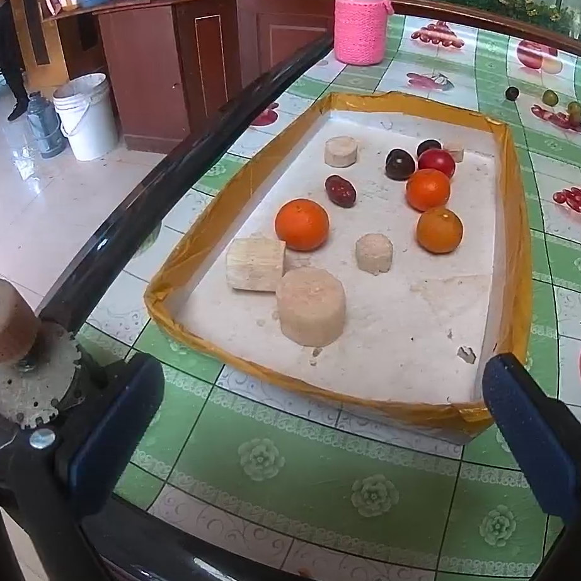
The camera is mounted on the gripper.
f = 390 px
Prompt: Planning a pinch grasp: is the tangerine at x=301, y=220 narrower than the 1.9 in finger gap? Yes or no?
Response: Yes.

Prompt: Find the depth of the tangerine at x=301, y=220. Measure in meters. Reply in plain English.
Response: The distance from the camera to the tangerine at x=301, y=220 is 0.246 m.

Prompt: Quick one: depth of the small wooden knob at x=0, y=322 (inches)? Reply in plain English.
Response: Along the camera's viewing axis, the small wooden knob at x=0, y=322 is 4.4 in out.

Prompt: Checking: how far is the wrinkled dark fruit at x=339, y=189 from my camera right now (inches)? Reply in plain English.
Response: The wrinkled dark fruit at x=339, y=189 is at a depth of 11.4 in.

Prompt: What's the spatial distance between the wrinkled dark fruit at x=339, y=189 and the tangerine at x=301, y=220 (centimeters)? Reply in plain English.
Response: Taking depth into account, the wrinkled dark fruit at x=339, y=189 and the tangerine at x=301, y=220 are 5.7 cm apart.

